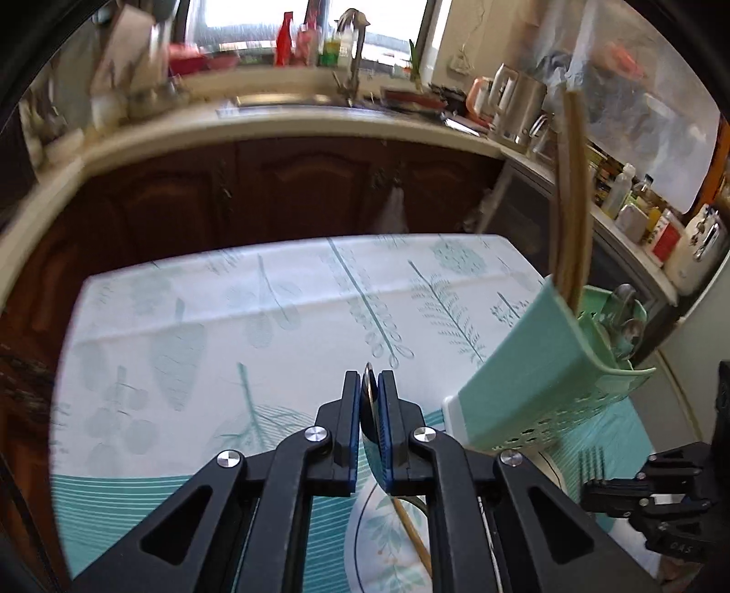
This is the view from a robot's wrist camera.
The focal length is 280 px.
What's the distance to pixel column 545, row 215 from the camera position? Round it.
60 centimetres
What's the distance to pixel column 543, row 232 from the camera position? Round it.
62 centimetres
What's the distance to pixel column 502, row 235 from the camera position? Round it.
75 centimetres
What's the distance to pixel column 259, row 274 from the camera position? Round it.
26 centimetres
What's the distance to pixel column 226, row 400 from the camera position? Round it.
17 centimetres
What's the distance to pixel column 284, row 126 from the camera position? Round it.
48 centimetres
